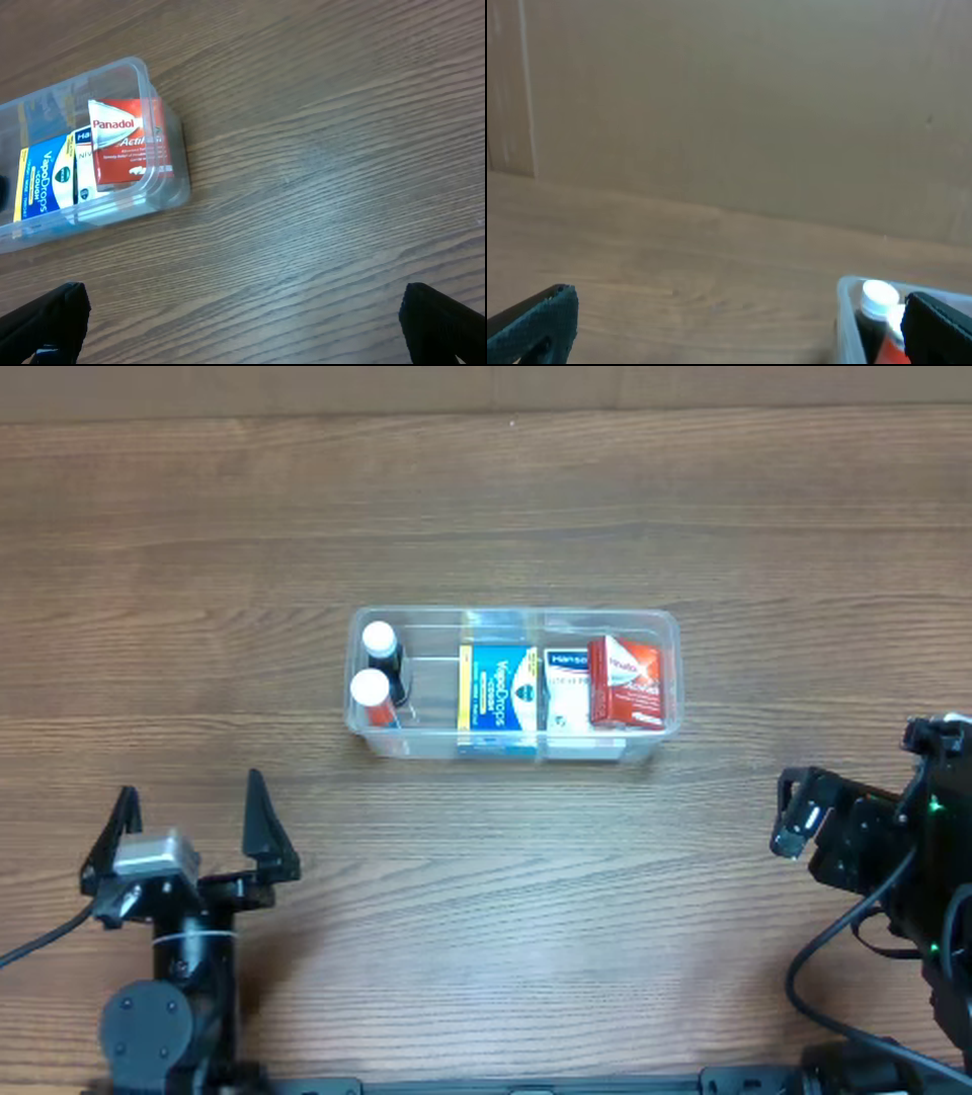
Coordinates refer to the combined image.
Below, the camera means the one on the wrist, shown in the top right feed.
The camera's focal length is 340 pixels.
1. What is the distance between the camera and the light wooden wall at 749,110, in centimetres? No need to be exact.
approximately 59 centimetres
2. Find the depth of the surface at 685,349. Use centimetres. No need to be exact.
approximately 35 centimetres
3. What's the length of the vector from the surface at 839,228 to the light wooden wall at 749,110, in centimetres? No need to be exact.
approximately 28 centimetres
4. Check which of the surface at 936,250 and the surface at 907,17 is farther from the camera.
the surface at 936,250
